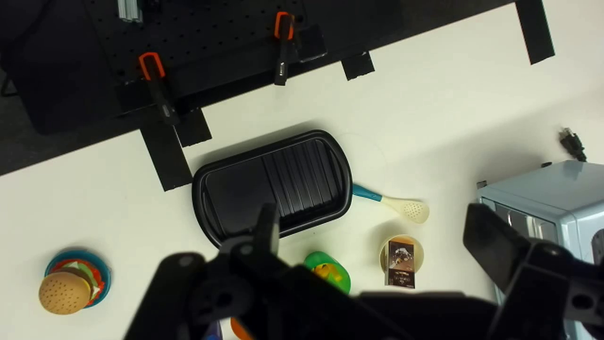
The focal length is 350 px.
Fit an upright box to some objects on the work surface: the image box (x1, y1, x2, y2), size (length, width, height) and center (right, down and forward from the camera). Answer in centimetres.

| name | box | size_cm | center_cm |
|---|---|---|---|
| beige round bowl | [378, 235, 424, 273] | [7.6, 6.8, 4.2] | [17.3, 14.1, 61.5] |

